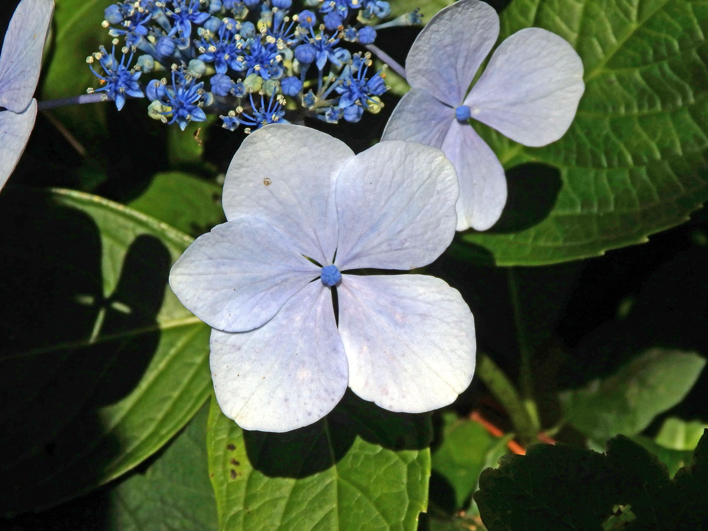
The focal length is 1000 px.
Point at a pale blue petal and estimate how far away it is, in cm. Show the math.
Position in the image: (282, 366)
Edges: (226, 415), (333, 319)
Size in pixels = √((333 - 226)² + (415 - 319)²) = 144 px
Physical size ≈ 2.3 cm
Depth = focal length · physical size / size in pixels = 1000 · 2.3 / 144 = 16.0 cm
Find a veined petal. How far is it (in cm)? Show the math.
Position in the image: (239, 274)
Edges: (173, 288), (311, 262)
Size in pixels = √((311 - 173)² + (288 - 262)²) = 140 px
Physical size ≈ 2.2 cm
Depth = focal length · physical size / size in pixels = 1000 · 2.2 / 140 = 15.7 cm
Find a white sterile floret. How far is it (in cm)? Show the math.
Position in the image: (295, 291)
Edges: (327, 413), (329, 137)
Size in pixels = √((329 - 327)² + (413 - 137)²) = 276 px
Physical size ≈ 4.4 cm
Depth = focal length · physical size / size in pixels = 1000 · 4.4 / 276 = 15.9 cm
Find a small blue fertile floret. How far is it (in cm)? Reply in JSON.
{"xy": [117, 75], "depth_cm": 16.3}
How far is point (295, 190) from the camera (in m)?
0.158
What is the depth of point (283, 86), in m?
0.162
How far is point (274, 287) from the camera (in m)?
0.162
